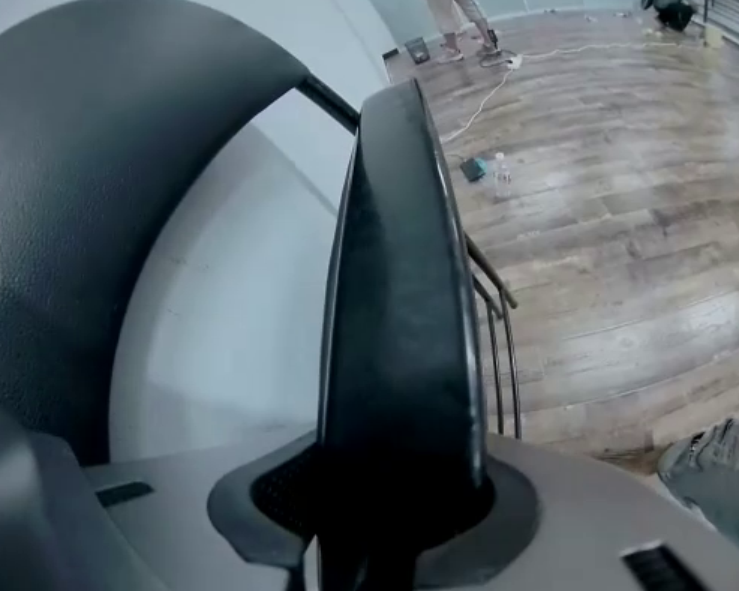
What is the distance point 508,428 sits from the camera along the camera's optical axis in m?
0.558

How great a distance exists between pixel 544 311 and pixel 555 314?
36mm

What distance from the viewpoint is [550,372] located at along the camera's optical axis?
0.564 m

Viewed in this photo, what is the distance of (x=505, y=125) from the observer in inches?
38.31

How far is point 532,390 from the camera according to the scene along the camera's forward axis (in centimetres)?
57.0

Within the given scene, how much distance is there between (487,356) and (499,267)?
1.077 ft

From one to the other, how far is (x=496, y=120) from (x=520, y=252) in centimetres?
89.8

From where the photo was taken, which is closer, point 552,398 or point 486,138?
point 552,398

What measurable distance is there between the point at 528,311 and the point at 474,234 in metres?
0.376

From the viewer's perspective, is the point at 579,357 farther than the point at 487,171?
No

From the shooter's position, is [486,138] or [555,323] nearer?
[555,323]

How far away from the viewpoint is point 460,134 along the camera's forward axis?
3.646 ft

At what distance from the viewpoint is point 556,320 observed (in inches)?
23.82

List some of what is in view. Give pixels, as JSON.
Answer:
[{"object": "backrest", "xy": [83, 114]}, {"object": "padded seat", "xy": [397, 296]}]

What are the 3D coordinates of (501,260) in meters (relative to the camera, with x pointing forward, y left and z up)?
(0.773, -0.490, 0.135)

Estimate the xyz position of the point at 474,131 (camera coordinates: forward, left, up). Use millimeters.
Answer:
(1068, -591, 937)

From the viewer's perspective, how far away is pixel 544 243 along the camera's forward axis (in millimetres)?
701

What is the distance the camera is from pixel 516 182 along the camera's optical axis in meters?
0.837
